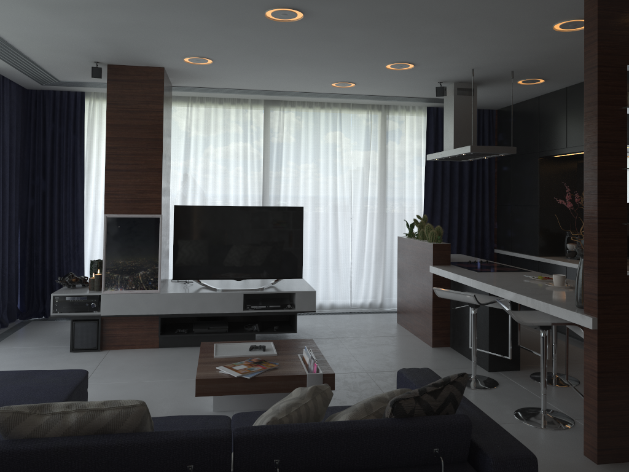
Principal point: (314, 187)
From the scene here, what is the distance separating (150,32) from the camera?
3.94m

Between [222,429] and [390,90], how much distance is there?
462 centimetres

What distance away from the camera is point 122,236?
15.9ft

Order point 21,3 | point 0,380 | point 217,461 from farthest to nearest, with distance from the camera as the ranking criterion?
point 21,3 → point 0,380 → point 217,461

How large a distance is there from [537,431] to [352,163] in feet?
13.2

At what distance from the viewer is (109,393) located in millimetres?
3754

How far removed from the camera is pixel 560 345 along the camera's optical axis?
17.0ft

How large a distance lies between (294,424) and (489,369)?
3.00 m

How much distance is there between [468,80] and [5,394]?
178 inches

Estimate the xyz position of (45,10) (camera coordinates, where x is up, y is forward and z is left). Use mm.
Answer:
(1139, 3484, 1726)

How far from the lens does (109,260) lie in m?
4.82

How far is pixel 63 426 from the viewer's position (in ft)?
5.58

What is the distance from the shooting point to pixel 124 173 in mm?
4879

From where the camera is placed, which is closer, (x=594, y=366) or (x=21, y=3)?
(x=594, y=366)

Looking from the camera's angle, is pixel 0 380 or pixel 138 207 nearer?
pixel 0 380

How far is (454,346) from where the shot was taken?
16.3ft

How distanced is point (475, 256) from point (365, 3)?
446cm

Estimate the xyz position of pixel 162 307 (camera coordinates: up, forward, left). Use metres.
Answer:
(-1.07, 4.86, 1.36)

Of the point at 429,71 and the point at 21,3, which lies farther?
the point at 429,71

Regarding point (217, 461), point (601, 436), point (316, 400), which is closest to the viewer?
point (217, 461)

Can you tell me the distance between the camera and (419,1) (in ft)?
10.7

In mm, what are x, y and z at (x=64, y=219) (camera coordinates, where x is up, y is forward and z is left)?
(-355, 6105, 2810)

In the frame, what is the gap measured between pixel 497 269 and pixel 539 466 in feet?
7.14
